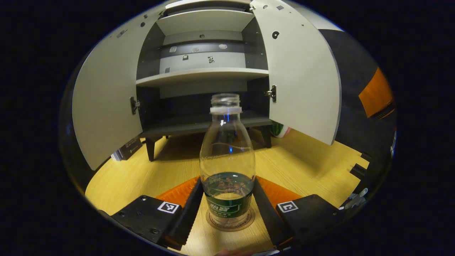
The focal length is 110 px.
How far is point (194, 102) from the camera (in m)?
0.541
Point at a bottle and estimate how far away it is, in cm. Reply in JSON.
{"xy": [226, 156], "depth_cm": 9.3}
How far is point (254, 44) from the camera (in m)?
0.388
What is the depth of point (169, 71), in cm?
48.0
